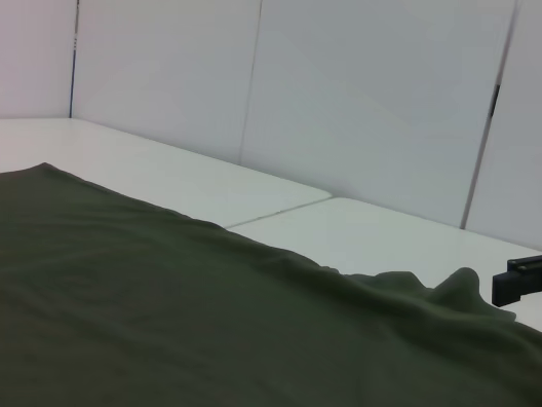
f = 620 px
[INFO] distance from camera to the surface at (517, 97): 742 millimetres
[INFO] the surface at (184, 17) z distance from camera: 964 millimetres
[INFO] distance from camera to the surface at (63, 63): 1074 millimetres
[INFO] camera-to-surface at (20, 270) distance: 486 millimetres
[INFO] shallower of the surface at (207, 355) and the surface at (372, 1): the surface at (207, 355)
[INFO] measured depth of the surface at (195, 165): 909 millimetres
[INFO] real distance the surface at (372, 1) to the surface at (195, 165): 332 millimetres
